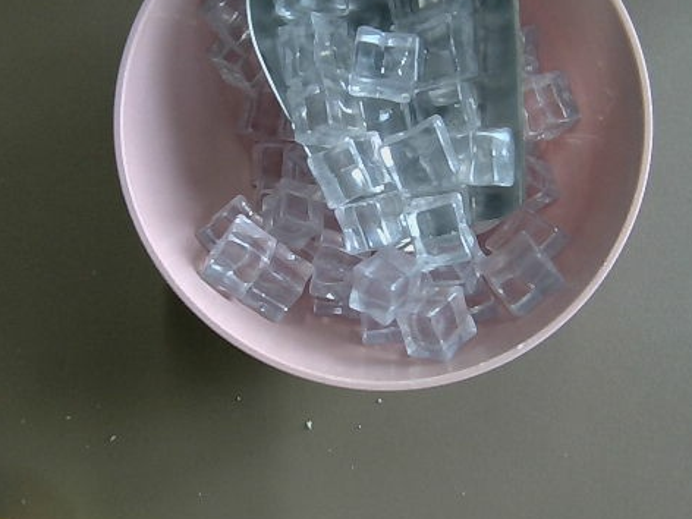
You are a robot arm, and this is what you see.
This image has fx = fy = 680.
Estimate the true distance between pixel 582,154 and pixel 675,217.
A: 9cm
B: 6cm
A
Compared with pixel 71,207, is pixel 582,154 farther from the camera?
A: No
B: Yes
A
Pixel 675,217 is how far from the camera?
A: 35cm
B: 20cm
A
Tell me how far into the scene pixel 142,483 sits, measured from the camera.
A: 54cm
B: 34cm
B
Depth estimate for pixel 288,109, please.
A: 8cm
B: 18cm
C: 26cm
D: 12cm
C
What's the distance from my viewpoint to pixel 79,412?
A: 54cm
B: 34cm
B
